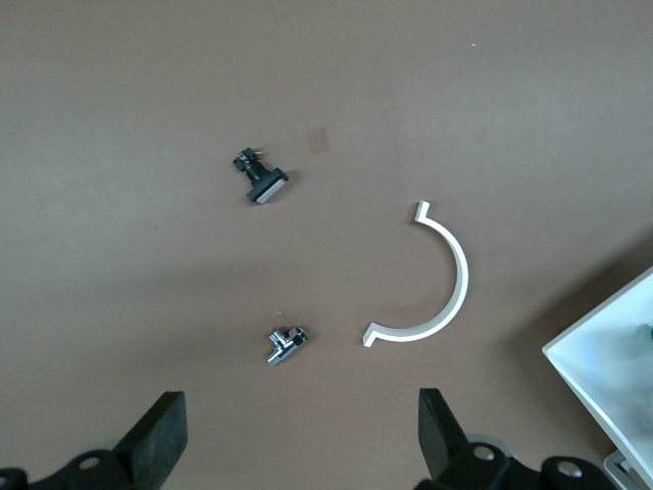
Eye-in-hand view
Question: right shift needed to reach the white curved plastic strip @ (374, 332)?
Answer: yes

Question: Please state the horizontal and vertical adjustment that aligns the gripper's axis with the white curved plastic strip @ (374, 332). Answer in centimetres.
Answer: 6.7 centimetres to the right, 7.1 centimetres down

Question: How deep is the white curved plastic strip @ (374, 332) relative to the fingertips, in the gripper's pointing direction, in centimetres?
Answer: around 32.9 centimetres

